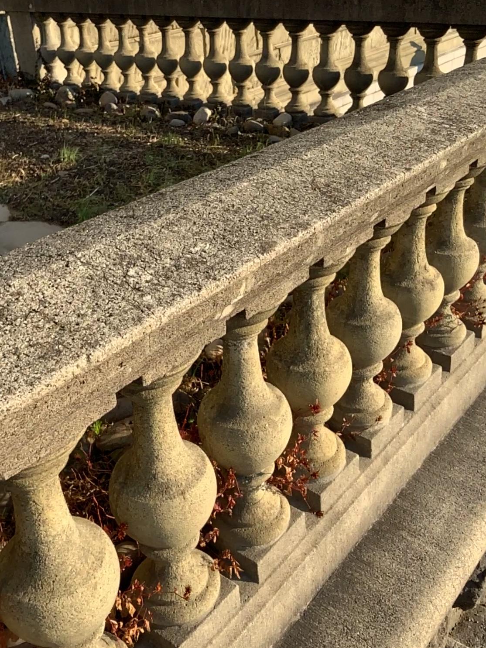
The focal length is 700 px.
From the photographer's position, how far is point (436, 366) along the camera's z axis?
2206 mm

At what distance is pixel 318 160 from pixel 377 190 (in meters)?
0.13

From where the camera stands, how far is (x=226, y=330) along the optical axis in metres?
1.35

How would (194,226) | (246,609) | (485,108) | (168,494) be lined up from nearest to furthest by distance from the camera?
(194,226) < (168,494) < (246,609) < (485,108)

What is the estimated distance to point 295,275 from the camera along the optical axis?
4.19 feet

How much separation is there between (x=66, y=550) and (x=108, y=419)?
42 cm

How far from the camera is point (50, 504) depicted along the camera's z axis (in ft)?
3.52

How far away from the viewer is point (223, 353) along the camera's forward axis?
141 centimetres

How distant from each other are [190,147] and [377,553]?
2.88m

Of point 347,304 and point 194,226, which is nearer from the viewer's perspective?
point 194,226

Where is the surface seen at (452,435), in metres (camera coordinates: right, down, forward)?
(0.68, 0.36, 2.30)

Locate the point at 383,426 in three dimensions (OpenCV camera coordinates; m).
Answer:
(0.39, 0.28, 1.96)

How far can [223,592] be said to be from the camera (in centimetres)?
149

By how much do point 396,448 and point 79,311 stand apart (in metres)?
1.35

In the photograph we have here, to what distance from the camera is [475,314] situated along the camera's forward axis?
2393 mm

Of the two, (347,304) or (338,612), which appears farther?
(347,304)

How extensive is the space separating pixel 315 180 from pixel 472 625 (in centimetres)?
195

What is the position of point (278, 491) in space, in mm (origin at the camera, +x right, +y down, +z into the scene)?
(88, 406, 1714)

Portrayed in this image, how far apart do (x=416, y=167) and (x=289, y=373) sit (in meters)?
0.54

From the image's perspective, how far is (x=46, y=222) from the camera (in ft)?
10.7

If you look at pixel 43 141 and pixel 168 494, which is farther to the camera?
pixel 43 141

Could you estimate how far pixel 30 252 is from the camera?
3.27 feet

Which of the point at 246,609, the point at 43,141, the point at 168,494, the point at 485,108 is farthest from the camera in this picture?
the point at 43,141
